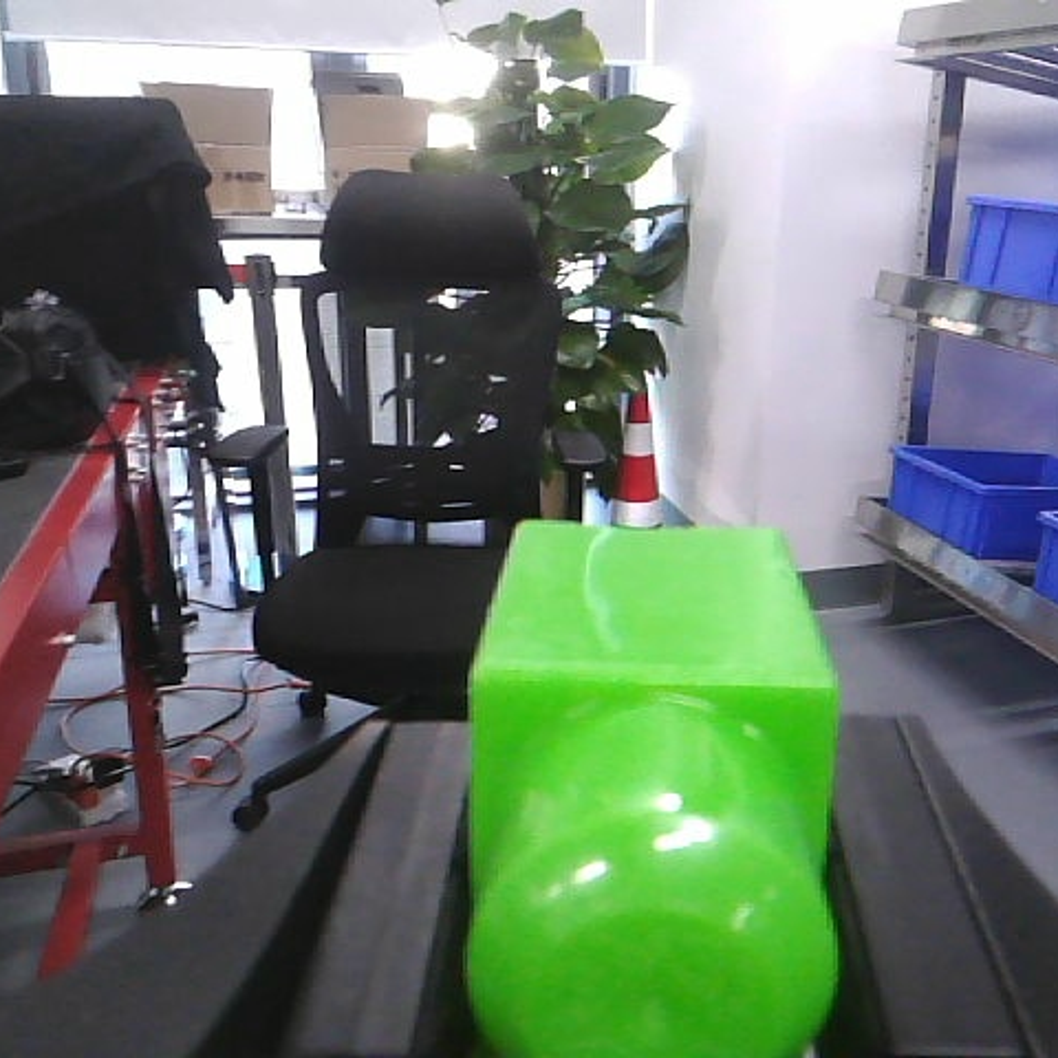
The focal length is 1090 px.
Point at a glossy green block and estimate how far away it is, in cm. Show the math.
Location: (653, 640)
Edges: (470, 789), (832, 789)
Span in the image = 832 − 470 = 362 px
Real span ≈ 2.9 cm
Depth = focal length × real span ÷ span in the image = 1090 × 2.9 ÷ 362 = 8.7 cm
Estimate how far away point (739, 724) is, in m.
0.088
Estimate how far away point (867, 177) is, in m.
2.595
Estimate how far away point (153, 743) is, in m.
1.751
